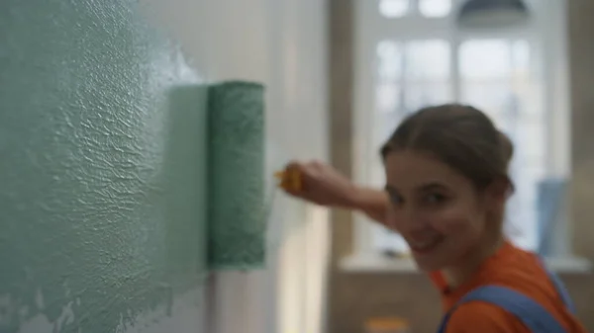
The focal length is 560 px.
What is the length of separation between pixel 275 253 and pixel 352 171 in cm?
149

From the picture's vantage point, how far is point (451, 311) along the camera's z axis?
72cm

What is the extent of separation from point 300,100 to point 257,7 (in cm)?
61

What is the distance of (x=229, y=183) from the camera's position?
2.08ft

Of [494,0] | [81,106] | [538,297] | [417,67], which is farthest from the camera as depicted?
[417,67]

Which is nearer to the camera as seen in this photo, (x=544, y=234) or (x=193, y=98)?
(x=193, y=98)

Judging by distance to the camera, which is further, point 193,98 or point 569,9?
point 569,9

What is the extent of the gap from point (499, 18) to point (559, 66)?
46 centimetres

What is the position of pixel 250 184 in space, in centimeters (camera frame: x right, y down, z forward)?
(-5, 2, 64)

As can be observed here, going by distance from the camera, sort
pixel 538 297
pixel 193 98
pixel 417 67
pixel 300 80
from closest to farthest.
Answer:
pixel 193 98, pixel 538 297, pixel 300 80, pixel 417 67

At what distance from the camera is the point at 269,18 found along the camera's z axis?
3.47ft

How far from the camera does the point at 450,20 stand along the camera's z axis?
2.72m

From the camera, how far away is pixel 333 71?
2545 millimetres

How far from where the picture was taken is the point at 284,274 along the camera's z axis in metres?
1.17

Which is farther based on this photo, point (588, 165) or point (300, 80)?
point (588, 165)

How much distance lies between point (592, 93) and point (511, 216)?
0.64m

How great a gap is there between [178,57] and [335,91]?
6.73 feet

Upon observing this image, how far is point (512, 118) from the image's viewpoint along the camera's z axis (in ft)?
8.75

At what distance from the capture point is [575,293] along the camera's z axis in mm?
2383

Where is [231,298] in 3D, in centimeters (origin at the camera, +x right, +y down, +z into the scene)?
(-8, 17, 71)

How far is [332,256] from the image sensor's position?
8.29 feet

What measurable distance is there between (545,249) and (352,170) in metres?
0.93

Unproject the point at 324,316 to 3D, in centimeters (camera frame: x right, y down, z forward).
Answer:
(11, 59, 219)
